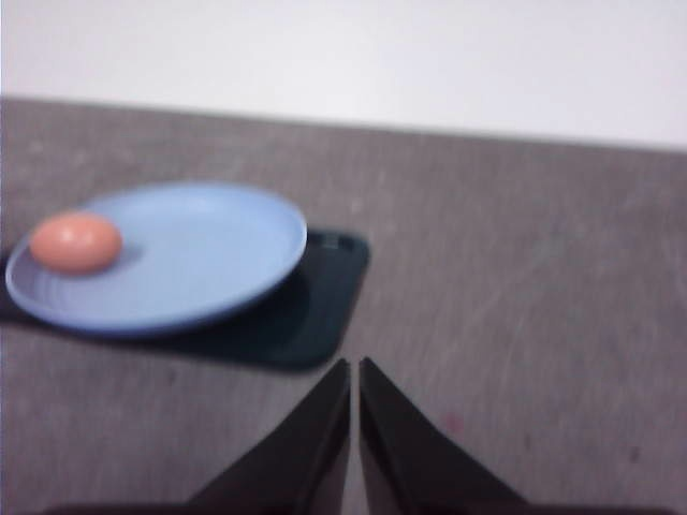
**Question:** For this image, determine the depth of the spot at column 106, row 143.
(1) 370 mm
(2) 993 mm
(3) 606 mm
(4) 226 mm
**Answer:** (3)

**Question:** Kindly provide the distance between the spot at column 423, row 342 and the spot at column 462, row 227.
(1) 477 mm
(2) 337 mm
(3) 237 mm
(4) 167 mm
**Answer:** (4)

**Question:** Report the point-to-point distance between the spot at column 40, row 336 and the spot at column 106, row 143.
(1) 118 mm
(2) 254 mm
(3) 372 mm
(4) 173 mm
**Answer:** (3)

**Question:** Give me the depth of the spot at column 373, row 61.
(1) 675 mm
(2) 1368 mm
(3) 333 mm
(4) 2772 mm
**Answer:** (1)

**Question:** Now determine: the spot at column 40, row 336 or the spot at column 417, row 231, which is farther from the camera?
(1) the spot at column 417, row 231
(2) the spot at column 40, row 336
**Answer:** (1)

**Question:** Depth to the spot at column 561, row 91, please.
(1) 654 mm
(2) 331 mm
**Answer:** (1)

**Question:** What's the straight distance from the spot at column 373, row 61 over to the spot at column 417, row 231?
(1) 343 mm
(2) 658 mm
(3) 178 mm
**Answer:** (1)

